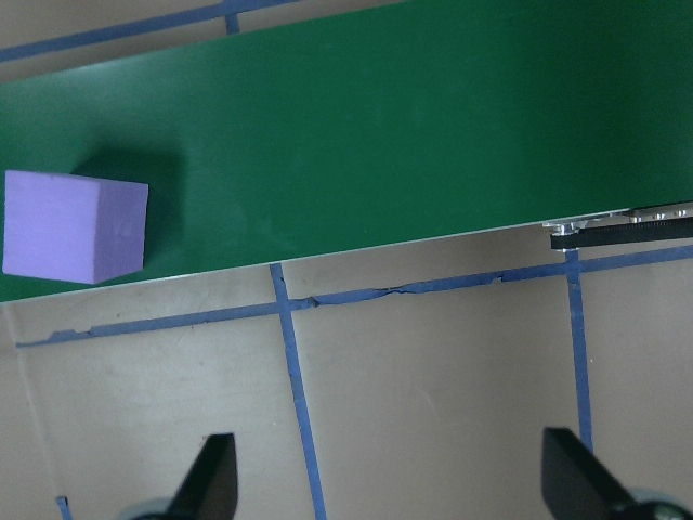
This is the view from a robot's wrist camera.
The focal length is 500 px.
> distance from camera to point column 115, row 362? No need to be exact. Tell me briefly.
Point column 115, row 362 is at a depth of 45 cm.
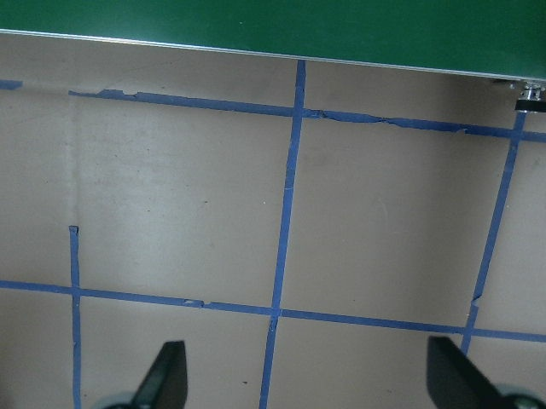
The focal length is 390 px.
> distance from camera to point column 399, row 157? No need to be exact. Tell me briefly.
Point column 399, row 157 is at a depth of 44 cm.
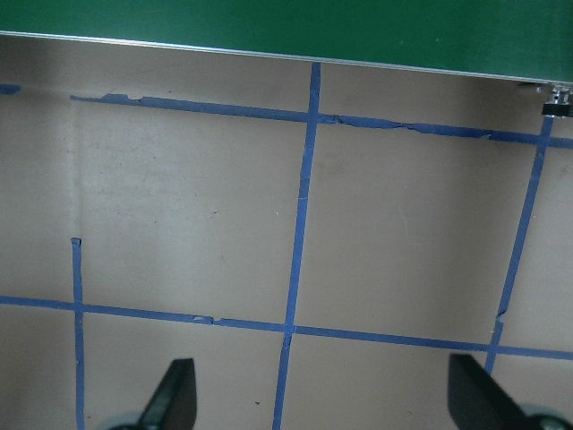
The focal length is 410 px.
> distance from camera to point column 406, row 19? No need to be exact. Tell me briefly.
Point column 406, row 19 is at a depth of 34 cm.
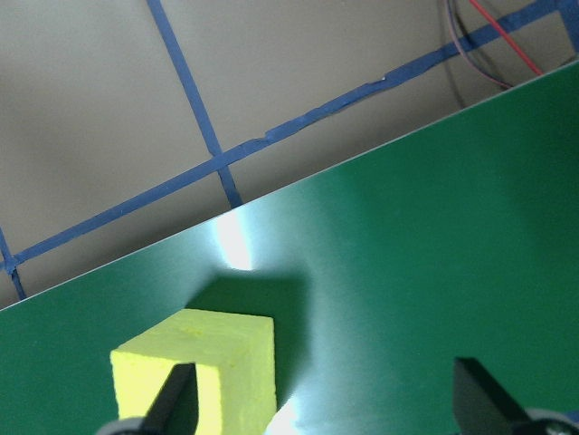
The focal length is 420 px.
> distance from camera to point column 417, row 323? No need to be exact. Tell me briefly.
Point column 417, row 323 is at a depth of 21 cm.
